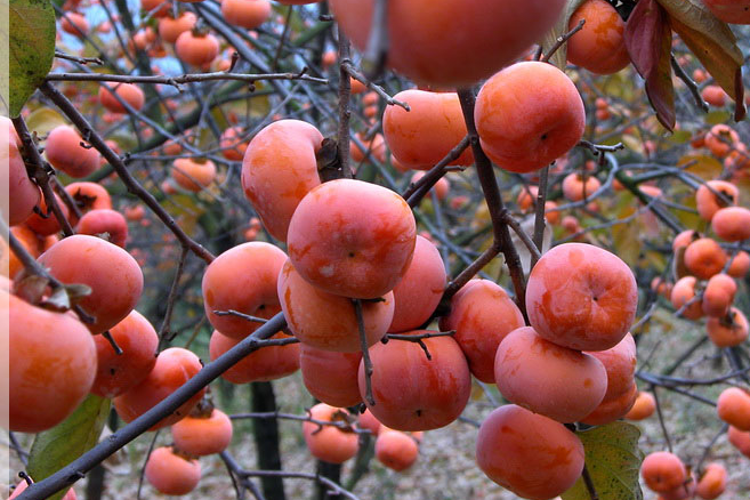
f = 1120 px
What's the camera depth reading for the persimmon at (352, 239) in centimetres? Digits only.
54.5
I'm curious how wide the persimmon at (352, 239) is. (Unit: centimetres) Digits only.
6.3
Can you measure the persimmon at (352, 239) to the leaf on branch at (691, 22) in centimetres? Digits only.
26.4
